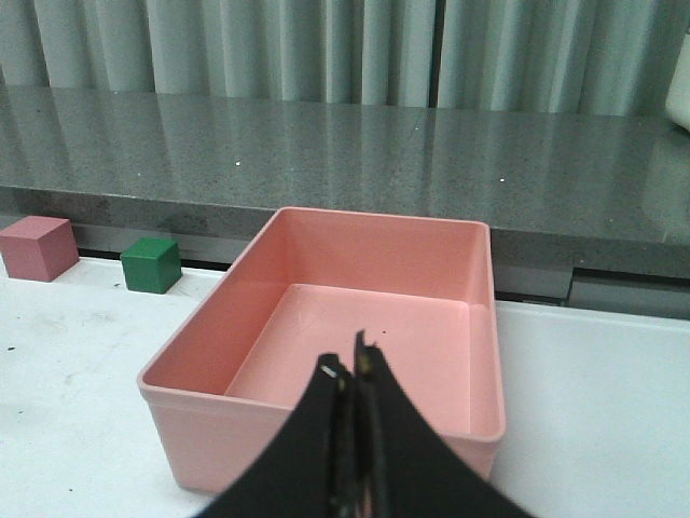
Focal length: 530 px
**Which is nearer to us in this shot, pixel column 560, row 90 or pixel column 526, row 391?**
pixel column 526, row 391

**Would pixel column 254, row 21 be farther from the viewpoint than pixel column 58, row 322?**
yep

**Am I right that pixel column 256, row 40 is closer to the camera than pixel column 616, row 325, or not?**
nope

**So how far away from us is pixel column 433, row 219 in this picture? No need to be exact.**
0.58 meters

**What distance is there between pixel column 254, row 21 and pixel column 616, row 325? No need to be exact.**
0.99 meters

